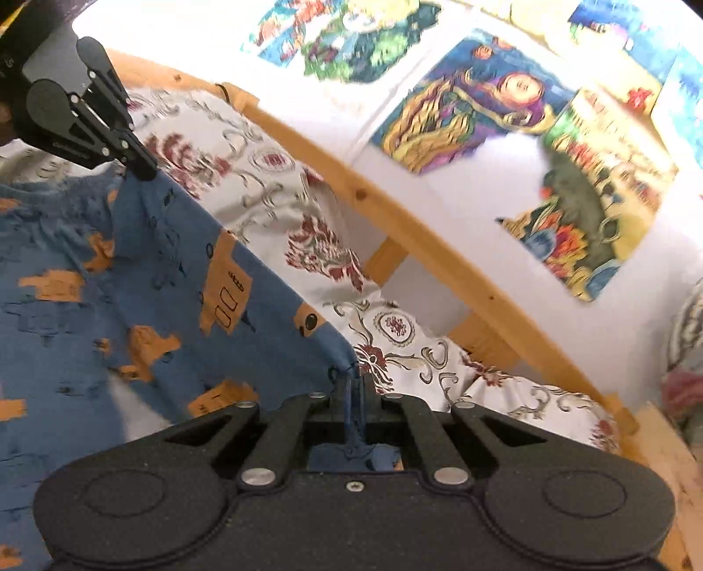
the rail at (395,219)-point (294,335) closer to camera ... point (294,335)
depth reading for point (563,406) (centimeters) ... 37.7
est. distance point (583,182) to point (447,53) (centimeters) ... 37.5
